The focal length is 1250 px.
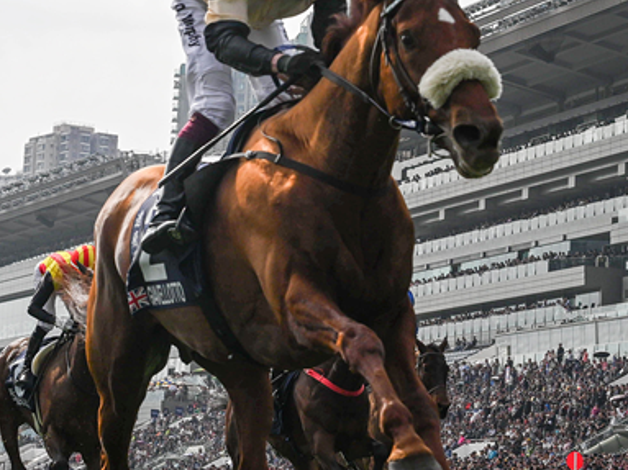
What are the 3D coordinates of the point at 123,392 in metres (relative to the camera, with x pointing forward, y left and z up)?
(7.11, 1.09, -0.90)

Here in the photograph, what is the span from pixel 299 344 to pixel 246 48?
1.69m

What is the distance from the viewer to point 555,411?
35.9 meters

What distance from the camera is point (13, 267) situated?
7471cm

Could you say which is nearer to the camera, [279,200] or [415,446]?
[415,446]

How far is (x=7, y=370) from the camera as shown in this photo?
49.0 feet

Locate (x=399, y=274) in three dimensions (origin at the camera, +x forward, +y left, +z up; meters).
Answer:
(5.50, -0.37, -0.17)

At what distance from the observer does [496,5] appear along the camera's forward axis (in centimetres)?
5609

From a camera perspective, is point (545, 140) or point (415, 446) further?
point (545, 140)

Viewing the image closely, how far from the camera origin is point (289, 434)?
13.1 metres

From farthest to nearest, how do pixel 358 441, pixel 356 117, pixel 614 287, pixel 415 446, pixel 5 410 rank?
pixel 614 287 → pixel 5 410 → pixel 358 441 → pixel 356 117 → pixel 415 446

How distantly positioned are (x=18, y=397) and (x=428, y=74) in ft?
31.3

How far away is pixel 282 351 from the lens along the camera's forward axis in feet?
18.7

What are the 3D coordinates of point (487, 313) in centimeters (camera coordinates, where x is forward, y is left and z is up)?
(5060, -689, -313)

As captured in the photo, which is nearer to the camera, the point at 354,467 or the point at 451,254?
the point at 354,467

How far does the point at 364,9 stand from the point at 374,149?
744mm

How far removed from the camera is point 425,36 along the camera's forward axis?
5.20m

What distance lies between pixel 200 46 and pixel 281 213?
82.7 inches

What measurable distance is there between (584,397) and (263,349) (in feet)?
102

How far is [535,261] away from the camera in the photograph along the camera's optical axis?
5097cm

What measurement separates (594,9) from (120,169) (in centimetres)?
2905

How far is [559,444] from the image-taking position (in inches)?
1283

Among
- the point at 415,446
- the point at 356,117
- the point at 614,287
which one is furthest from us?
the point at 614,287
